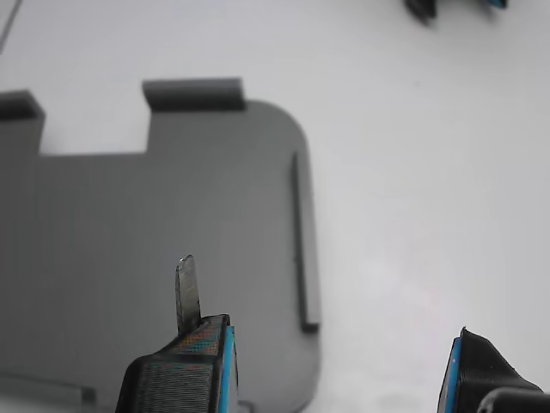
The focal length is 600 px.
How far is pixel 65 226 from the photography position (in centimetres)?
29.3

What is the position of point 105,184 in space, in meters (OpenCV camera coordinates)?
(-0.095, -0.019, 0.301)

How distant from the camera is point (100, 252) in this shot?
28.8 centimetres

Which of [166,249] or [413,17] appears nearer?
[166,249]

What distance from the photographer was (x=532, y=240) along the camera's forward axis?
33.4 centimetres

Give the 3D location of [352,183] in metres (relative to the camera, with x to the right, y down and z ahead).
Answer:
(0.041, -0.022, 0.354)

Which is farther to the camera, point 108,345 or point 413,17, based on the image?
point 413,17

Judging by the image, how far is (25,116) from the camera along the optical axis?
0.31 metres

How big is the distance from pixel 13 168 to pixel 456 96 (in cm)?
28.7

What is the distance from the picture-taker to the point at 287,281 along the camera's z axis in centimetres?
27.0

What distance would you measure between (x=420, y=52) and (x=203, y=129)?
17.9 centimetres

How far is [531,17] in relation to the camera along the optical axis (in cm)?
40.9

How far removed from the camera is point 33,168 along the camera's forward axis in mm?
306

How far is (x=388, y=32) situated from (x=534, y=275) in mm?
200

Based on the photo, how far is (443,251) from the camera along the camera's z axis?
334 millimetres

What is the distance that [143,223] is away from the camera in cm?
29.2

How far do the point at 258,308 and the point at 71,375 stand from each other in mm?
99

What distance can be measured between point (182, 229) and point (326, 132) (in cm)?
12.5

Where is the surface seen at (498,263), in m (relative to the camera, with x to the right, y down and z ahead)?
(0.126, 0.026, 0.329)

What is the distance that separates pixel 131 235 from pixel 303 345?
0.10 meters
